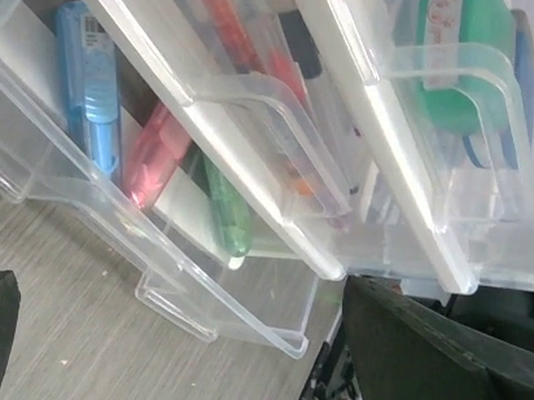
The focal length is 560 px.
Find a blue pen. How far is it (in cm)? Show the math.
Location: (86, 48)
Edges: (65, 96), (117, 90)
Size in the image = √((117 − 65)² + (96 − 90)²) = 52 px
Actual size ≈ 2.2 cm
Depth = focal length × actual size / size in the image = 560 × 2.2 / 52 = 23.7 cm
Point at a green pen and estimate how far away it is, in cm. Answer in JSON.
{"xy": [231, 216], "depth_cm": 31.8}
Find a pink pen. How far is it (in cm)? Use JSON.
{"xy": [162, 143], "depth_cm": 26.5}
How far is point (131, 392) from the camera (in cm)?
28.8
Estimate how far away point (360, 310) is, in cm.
13.4
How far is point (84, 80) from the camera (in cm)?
23.1
